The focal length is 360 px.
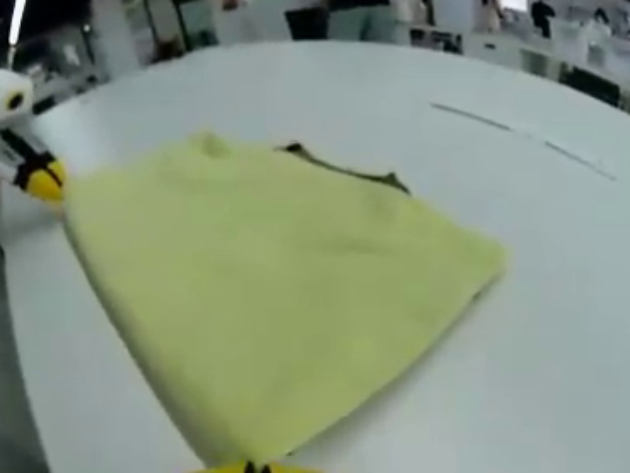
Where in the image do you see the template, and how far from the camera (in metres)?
(390, 180), 0.287 metres

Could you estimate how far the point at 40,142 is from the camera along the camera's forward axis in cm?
32.4

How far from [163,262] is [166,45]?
5.924 metres

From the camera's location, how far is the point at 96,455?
0.418ft

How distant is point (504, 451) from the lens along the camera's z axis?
122 millimetres

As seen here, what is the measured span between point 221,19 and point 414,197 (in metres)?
3.756

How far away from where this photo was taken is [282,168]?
32.9 centimetres

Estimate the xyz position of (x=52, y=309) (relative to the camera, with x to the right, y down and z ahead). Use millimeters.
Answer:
(-195, 47, 215)

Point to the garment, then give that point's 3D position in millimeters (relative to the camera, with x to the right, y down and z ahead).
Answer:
(265, 289), at (-27, 29, 199)

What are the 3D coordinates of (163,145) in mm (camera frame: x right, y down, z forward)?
(-203, -133, 462)

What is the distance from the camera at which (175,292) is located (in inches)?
7.95

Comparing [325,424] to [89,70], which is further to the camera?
[89,70]

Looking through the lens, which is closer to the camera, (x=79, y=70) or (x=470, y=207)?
(x=470, y=207)

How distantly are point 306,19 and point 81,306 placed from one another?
9.044 feet

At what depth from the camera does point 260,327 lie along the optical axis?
0.174 meters

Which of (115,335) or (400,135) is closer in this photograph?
(115,335)

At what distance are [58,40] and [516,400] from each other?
6.189 meters

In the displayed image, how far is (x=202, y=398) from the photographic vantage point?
14.4cm

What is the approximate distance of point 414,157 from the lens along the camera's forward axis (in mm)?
351
